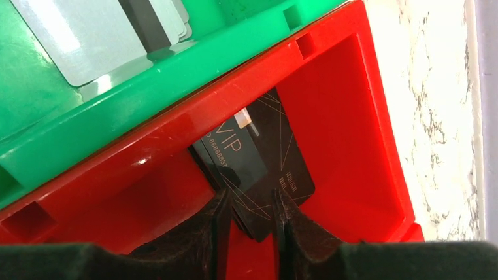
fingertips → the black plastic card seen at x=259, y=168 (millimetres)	27
